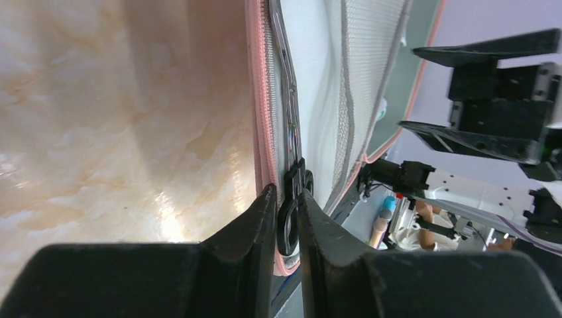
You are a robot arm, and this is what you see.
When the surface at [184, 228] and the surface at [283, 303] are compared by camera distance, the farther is the surface at [283, 303].
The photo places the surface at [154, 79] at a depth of 18.3 centimetres.
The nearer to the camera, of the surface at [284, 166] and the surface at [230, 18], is the surface at [284, 166].
